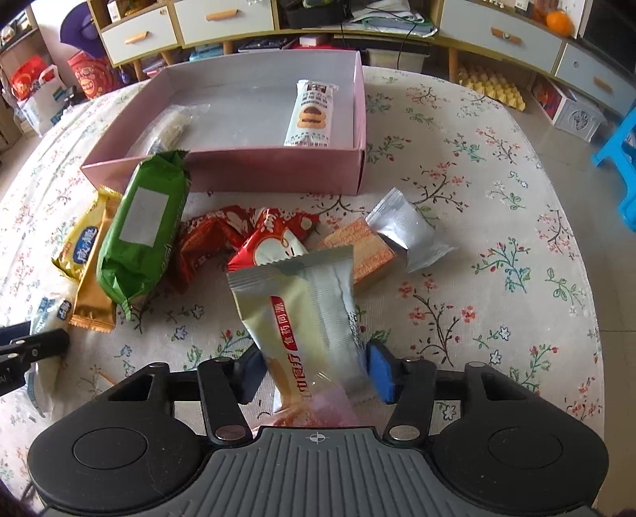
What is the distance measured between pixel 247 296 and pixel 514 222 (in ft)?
0.692

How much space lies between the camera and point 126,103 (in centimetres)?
32.5

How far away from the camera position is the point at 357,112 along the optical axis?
9.25 inches

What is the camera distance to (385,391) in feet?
0.311

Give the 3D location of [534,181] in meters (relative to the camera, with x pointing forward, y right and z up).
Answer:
(0.222, 0.209, 0.091)

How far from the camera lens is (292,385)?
121mm

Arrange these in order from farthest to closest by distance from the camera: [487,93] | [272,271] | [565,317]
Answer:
[487,93], [565,317], [272,271]

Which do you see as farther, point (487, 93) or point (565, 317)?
point (487, 93)

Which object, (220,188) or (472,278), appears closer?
(472,278)

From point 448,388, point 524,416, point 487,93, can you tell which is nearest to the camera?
point 524,416

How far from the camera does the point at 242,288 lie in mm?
120

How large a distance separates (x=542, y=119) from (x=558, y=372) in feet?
3.940

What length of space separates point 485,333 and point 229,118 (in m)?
0.302

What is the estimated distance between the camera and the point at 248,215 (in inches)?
8.08

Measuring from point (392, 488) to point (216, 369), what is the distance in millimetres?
65

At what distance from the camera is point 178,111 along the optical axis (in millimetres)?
250

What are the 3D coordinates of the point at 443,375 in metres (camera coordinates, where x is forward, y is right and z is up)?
(0.087, 0.041, -0.033)

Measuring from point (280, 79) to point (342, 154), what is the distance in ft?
0.673

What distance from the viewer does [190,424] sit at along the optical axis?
14.2 cm

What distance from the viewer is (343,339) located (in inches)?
4.95

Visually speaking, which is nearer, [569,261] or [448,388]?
[448,388]

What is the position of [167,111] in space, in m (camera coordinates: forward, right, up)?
(0.252, -0.160, 0.173)

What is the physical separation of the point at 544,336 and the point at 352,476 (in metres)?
0.186
